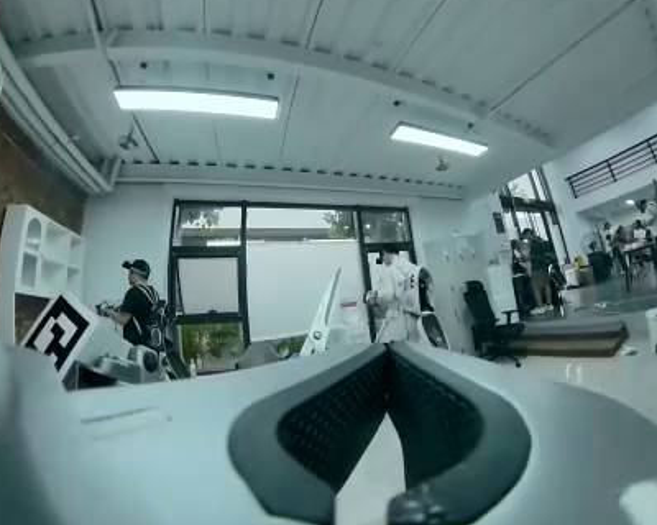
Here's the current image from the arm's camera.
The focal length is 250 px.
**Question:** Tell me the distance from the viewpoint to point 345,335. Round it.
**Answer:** 2.8 metres

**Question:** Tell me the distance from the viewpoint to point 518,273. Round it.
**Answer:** 3.7 metres

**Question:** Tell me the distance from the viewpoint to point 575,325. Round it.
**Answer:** 2.1 metres

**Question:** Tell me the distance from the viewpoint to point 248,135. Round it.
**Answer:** 2.3 metres

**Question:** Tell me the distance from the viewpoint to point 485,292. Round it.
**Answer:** 2.9 metres

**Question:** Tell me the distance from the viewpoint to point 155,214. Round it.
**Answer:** 2.9 metres

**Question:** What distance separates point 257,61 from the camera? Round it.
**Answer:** 1.3 metres

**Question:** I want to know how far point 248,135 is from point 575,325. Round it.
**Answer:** 4.4 metres

